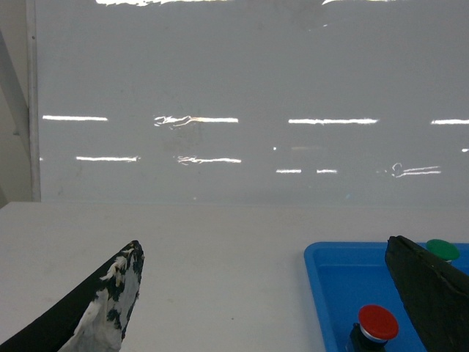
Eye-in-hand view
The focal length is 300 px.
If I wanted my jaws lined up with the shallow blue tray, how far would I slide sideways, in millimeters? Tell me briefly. Estimate: 156 mm right.
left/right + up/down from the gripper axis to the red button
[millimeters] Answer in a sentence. 131 mm right and 204 mm down should do it.
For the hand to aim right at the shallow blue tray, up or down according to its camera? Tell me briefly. Down, in the camera frame.
